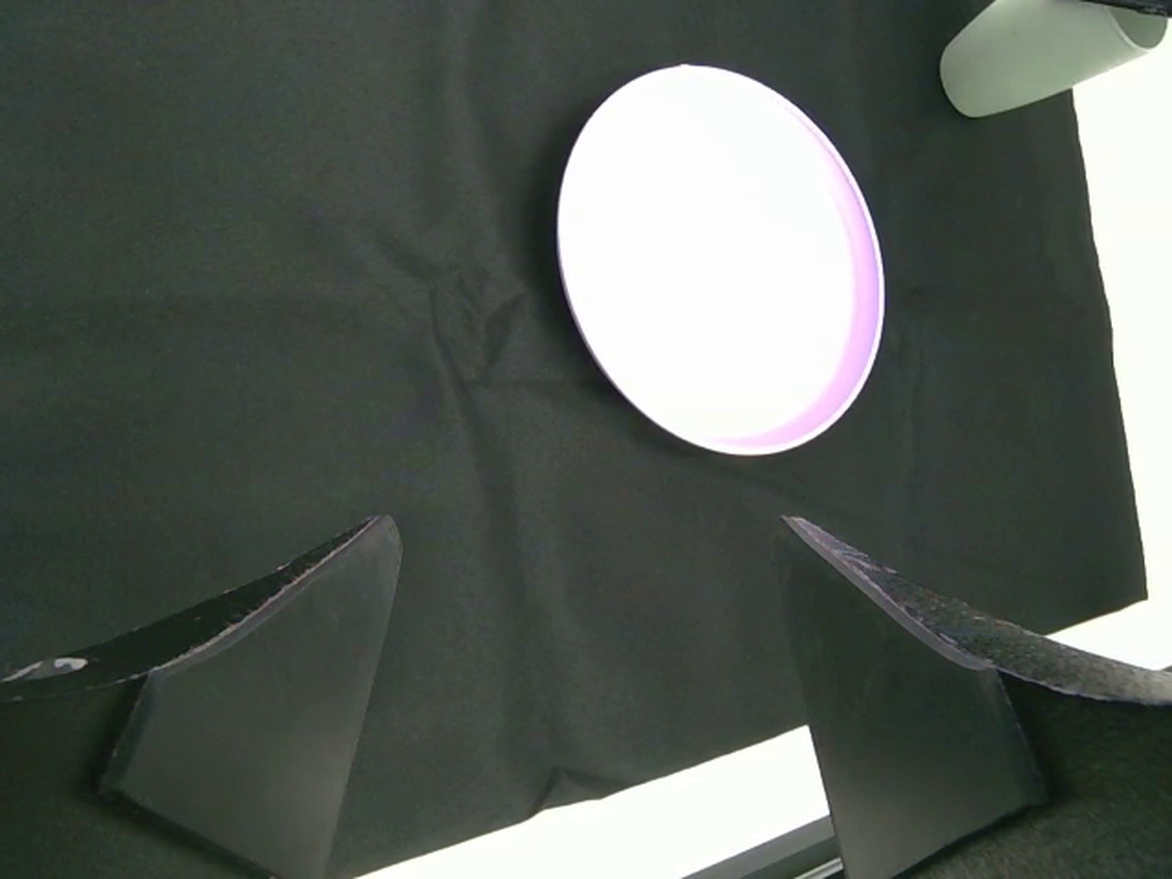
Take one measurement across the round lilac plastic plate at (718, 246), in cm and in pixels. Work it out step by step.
Physical span ≈ 19.7 cm
Edge pixels: (631, 84), (809, 439)
Span in pixels = √((809 − 631)² + (439 − 84)²) = 397 px
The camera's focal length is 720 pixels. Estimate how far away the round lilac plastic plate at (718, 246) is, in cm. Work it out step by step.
Distance = focal length × physical span / span in pixels = 720 × 19.7 / 397 = 35.7 cm
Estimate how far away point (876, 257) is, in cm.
40.5
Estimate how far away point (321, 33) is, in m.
0.306
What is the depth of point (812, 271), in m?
0.405
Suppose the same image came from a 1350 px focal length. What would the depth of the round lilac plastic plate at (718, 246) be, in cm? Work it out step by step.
Distance = focal length × physical span / span in pixels = 1350 × 19.7 / 397 = 67.0 cm
